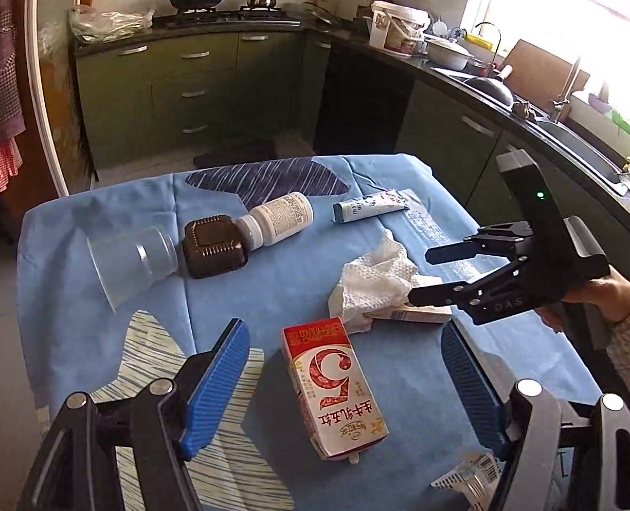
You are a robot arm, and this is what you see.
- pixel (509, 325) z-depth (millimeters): 328
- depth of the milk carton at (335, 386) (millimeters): 230
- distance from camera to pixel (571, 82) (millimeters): 752
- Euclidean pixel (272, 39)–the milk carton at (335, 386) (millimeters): 1755
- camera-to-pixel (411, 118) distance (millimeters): 1064
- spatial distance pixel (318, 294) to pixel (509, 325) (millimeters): 237
